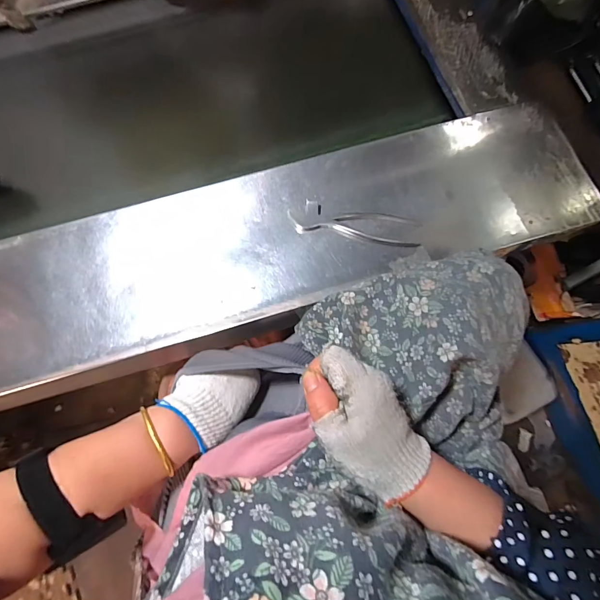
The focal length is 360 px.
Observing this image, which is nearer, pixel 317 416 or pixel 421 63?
pixel 317 416

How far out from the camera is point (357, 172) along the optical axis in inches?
21.96

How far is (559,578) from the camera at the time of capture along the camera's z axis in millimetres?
289

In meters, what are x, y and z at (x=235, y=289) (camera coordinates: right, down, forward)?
(-0.095, -0.018, 0.521)

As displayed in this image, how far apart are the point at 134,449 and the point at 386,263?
393 millimetres

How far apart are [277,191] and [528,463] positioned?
1304 millimetres

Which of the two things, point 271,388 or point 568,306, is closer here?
point 271,388

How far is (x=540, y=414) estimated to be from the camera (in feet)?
4.239

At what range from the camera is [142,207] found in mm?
535

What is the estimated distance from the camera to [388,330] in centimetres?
42.9

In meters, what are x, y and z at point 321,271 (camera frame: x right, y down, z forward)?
(0.031, -0.044, 0.529)

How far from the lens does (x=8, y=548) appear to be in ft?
0.857

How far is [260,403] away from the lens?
439 mm

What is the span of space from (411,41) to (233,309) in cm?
60.8

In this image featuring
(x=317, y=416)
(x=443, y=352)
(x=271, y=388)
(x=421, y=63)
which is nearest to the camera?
(x=317, y=416)

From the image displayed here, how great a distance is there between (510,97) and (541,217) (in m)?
0.222

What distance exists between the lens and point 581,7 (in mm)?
590

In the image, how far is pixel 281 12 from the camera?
0.703 m

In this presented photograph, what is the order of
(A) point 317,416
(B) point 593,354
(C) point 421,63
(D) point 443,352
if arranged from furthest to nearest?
(B) point 593,354 → (C) point 421,63 → (D) point 443,352 → (A) point 317,416

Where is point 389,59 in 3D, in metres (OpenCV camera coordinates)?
(0.179, -0.486, 0.695)

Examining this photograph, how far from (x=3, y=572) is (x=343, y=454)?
25.0 centimetres
